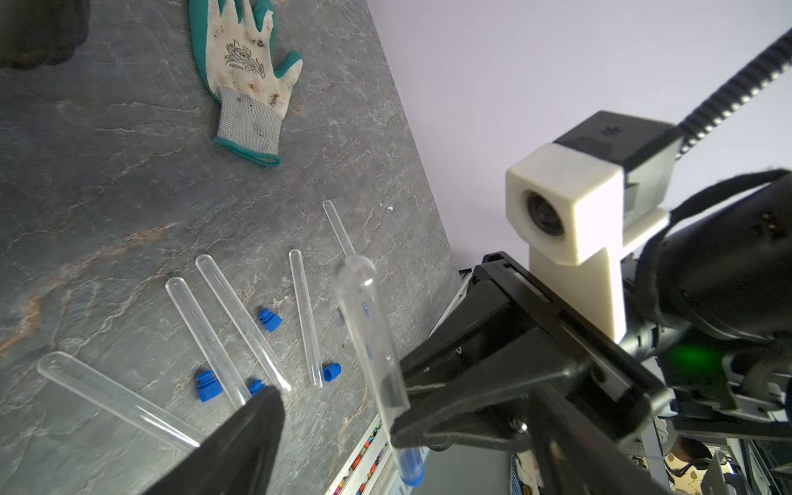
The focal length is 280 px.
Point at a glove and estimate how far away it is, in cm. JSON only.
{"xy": [232, 28], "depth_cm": 30.7}
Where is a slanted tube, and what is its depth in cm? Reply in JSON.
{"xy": [248, 328], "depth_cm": 26.7}
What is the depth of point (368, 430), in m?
0.368
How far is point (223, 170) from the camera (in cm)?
28.5
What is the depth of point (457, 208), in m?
0.683
